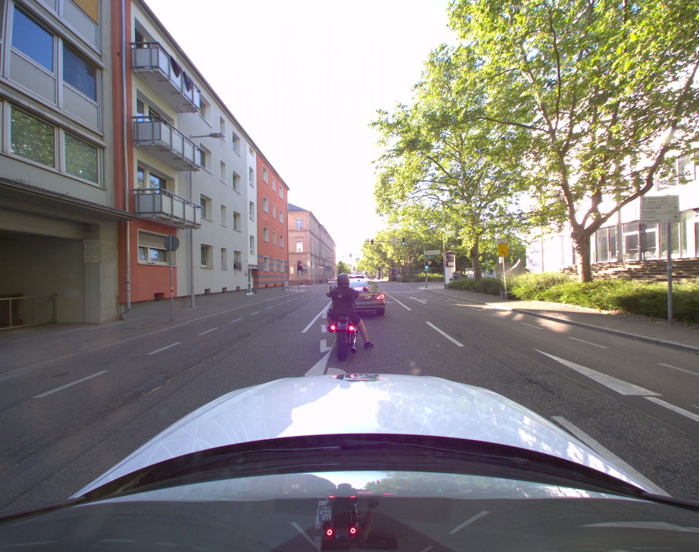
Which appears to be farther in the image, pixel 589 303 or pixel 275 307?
pixel 275 307

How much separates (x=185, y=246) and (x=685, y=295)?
18679mm

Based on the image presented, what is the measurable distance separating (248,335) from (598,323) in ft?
33.0

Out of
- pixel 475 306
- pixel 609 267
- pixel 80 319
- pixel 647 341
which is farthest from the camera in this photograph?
pixel 609 267

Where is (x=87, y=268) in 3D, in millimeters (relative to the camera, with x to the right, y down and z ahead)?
(-8890, -243, 9074)

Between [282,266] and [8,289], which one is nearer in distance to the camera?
[8,289]

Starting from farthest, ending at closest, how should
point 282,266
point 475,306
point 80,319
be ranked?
point 282,266, point 475,306, point 80,319

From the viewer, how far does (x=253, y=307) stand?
14543mm

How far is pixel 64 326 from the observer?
332 inches

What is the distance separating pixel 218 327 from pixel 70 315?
5.31m

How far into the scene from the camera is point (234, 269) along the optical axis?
715 inches

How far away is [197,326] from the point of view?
30.1 feet

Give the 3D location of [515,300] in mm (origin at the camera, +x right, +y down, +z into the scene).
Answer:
(8956, 1293, 13881)

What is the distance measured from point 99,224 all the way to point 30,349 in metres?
4.59

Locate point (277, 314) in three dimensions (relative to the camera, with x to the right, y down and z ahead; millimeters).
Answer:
(-3050, 1643, 11292)

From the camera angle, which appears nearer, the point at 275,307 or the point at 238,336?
the point at 238,336

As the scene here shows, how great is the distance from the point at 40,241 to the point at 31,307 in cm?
229

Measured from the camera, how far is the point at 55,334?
7.53 metres

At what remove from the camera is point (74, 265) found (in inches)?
365

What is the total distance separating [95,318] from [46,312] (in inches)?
75.8

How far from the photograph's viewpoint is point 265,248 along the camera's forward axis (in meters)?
24.4

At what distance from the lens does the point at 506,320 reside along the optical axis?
8747mm

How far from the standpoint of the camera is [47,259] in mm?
9282
